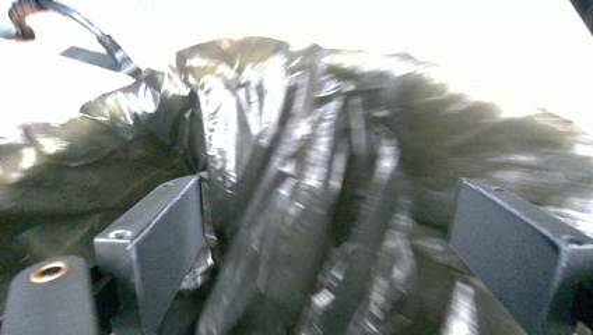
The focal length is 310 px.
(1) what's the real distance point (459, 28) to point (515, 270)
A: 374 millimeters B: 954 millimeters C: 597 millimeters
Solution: A
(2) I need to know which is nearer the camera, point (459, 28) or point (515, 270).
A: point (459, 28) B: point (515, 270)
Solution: B
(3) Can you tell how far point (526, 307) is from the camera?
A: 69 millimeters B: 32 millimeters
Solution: A
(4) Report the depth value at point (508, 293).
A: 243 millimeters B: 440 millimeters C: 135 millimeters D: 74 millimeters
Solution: D
